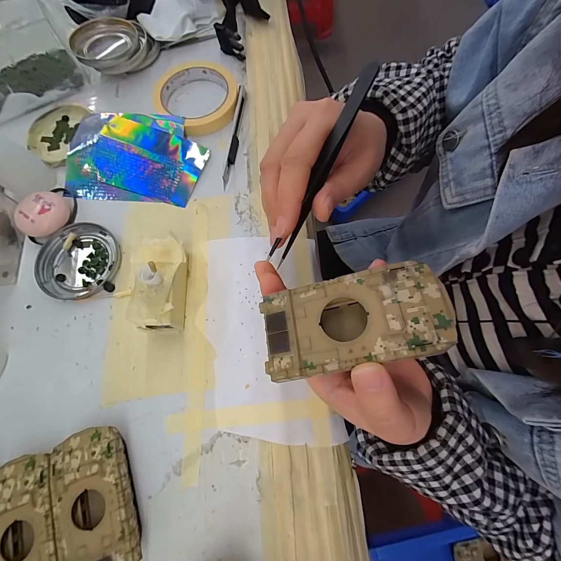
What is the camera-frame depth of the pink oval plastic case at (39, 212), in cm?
29.0
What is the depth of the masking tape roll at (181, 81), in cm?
33.6
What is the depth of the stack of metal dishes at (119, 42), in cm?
35.6
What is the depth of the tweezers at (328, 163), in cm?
17.5
